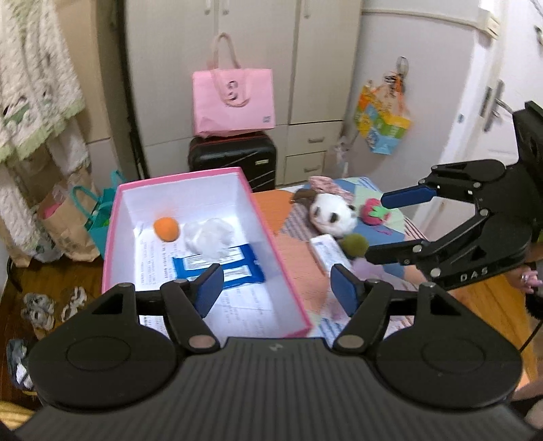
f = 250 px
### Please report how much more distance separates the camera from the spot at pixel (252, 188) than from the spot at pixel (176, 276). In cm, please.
About 72.1 cm

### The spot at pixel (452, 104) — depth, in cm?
About 67.2 cm

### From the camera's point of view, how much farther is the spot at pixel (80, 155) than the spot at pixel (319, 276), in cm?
About 51.5 cm

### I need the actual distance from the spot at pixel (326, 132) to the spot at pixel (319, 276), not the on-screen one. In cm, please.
About 111.8 cm

